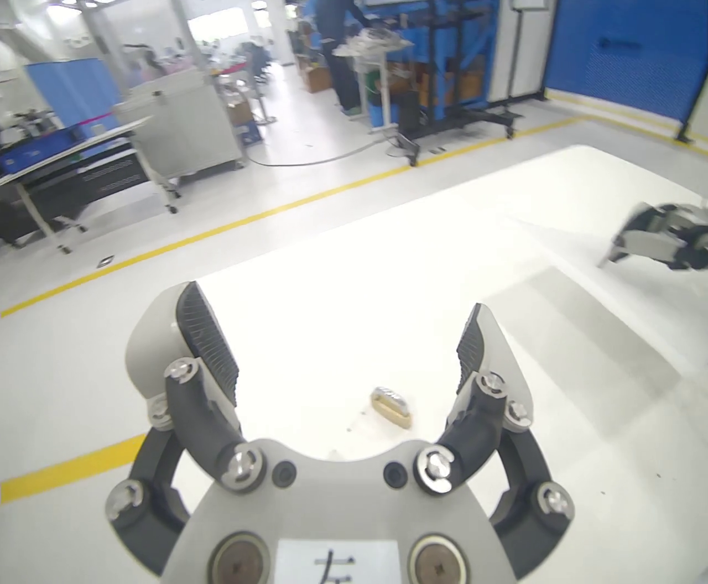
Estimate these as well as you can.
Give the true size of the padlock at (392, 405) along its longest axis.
approximately 5.1 centimetres

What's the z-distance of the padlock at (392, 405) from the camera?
approximately 26.1 centimetres

